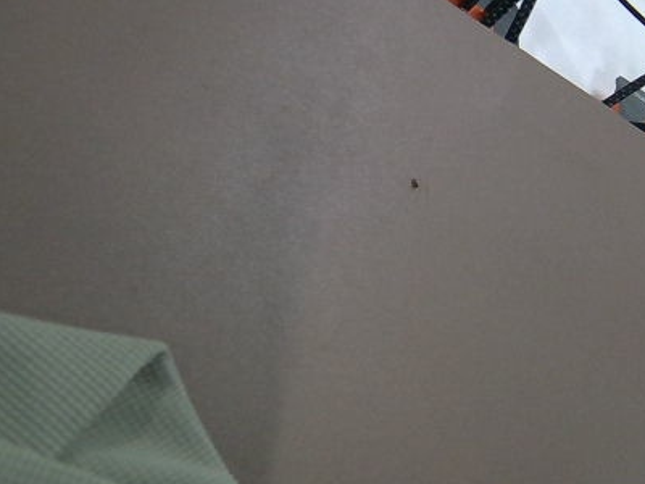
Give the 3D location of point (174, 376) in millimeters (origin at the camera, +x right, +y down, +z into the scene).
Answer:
(-40, 36, 206)

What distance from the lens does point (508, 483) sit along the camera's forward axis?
0.25 meters

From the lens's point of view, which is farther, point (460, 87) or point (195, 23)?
point (460, 87)

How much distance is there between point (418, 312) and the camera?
0.810ft

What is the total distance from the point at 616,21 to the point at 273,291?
376mm

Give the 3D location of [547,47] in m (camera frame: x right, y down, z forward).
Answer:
(0.140, -0.121, 0.455)

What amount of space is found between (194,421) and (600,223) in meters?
0.18

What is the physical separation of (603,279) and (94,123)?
0.20 metres

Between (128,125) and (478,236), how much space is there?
12.6 cm

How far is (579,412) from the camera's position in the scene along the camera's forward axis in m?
0.27

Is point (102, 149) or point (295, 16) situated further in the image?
point (295, 16)

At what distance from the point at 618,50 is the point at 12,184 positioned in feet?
1.36

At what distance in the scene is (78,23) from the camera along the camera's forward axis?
0.706 feet

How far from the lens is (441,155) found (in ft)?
0.87

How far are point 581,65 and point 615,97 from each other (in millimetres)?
102

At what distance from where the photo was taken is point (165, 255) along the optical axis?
0.21m

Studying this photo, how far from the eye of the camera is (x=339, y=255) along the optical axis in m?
0.24

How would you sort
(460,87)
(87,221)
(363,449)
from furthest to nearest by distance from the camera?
(460,87), (363,449), (87,221)

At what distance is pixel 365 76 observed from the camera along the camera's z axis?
0.846 ft

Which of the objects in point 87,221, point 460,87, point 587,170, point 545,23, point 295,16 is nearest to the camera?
point 87,221

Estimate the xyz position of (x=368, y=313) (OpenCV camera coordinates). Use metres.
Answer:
(0.015, 0.023, 0.238)

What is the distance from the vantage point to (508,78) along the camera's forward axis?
0.950 ft
